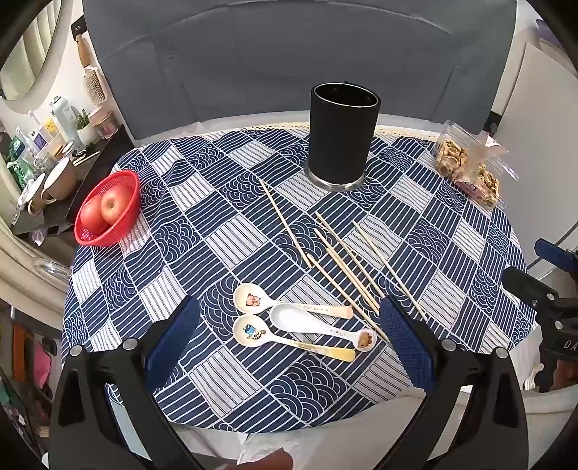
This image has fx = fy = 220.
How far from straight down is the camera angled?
31°
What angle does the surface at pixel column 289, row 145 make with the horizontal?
0°
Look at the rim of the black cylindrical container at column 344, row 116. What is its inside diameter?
10 cm
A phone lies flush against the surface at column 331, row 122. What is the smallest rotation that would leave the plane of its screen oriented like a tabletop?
90°
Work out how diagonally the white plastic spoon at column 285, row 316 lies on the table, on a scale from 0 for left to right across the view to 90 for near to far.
18°
